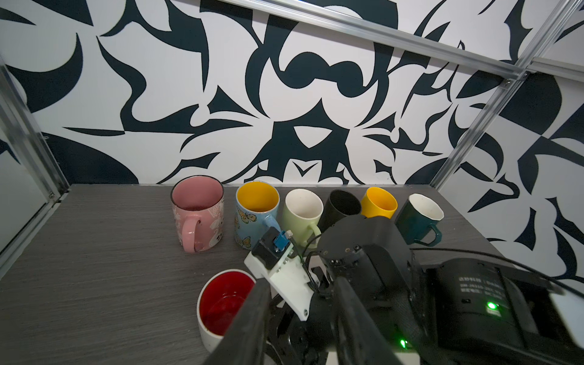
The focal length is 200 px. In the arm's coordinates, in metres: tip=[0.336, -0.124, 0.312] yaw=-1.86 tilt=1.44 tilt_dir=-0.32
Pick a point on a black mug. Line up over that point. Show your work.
Black mug: pixel (343, 204)
Going straight down, the gripper lands: below the picture
Error right in the picture ≈ 0.171 m
Error up in the picture ≈ 0.338 m
Picture right, in the arm's axes = (cos(yaw), sin(yaw)) = (cos(-1.86), sin(-1.86)) = (-0.285, -0.958)
Picture up, in the arm's axes = (-sin(yaw), cos(yaw)) = (0.958, -0.285)
Move = error right × picture right + error up × picture up = 0.171 × (-0.285, -0.958) + 0.338 × (0.958, -0.285) = (0.275, -0.260) m
Goal = tip + move = (0.336, -0.124) + (0.275, -0.260) = (0.611, -0.384) m
Length of the move = √(0.275² + (-0.260)²) = 0.378 m
Lined up to begin with (within 0.02 m)? 0.378 ≥ 0.02, so no
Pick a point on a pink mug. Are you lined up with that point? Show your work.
Pink mug: pixel (197, 193)
Going straight down, the gripper lands: below the picture
Error right in the picture ≈ -0.156 m
Error up in the picture ≈ 0.265 m
Picture right, in the arm's axes = (cos(yaw), sin(yaw)) = (cos(-1.86), sin(-1.86)) = (-0.285, -0.958)
Picture up, in the arm's axes = (-sin(yaw), cos(yaw)) = (0.958, -0.285)
Move = error right × picture right + error up × picture up = -0.156 × (-0.285, -0.958) + 0.265 × (0.958, -0.285) = (0.298, 0.074) m
Goal = tip + move = (0.336, -0.124) + (0.298, 0.074) = (0.634, -0.050) m
Length of the move = √(0.298² + 0.074²) = 0.307 m
Lined up (within 0.02 m)? 0.307 ≥ 0.02, so no
